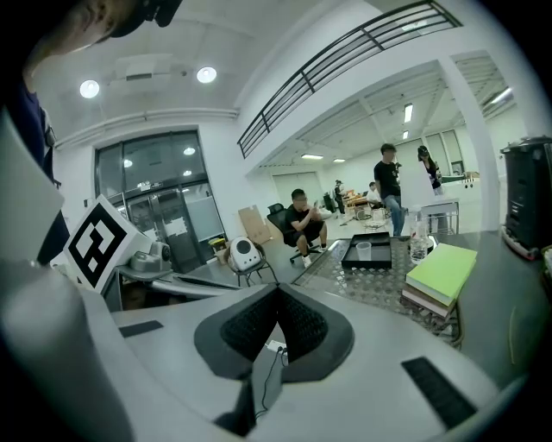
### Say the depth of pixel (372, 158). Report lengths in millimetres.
About 4685 millimetres

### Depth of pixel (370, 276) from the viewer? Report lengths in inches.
About 16.8 inches

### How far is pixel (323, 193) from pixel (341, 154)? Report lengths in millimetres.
About 2266 millimetres

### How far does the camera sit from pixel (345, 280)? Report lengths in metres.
About 0.464 metres

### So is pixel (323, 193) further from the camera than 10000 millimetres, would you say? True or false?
False

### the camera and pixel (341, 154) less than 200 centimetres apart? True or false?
False

